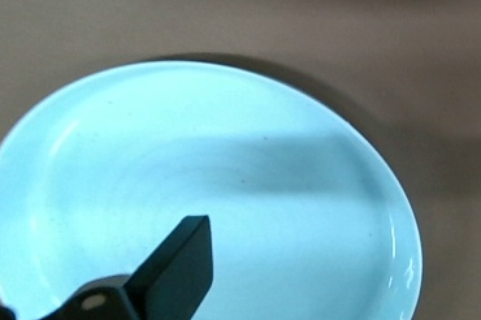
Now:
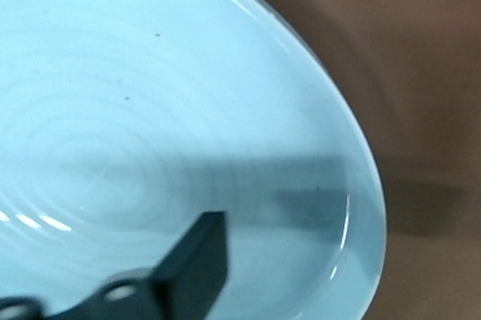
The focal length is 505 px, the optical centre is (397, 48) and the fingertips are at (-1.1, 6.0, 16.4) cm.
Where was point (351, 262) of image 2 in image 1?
[401, 272]
